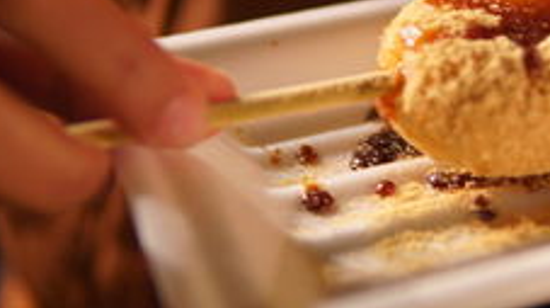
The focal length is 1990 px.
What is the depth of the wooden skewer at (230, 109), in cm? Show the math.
Opposite edges: (71, 136), (396, 81)
Actual span ≈ 6.1 cm
Apparent span = √((396 - 71)² + (136 - 81)²) = 330 px
Distance = focal length · actual span / apparent span = 1990 · 6.1 / 330 = 36.8 cm
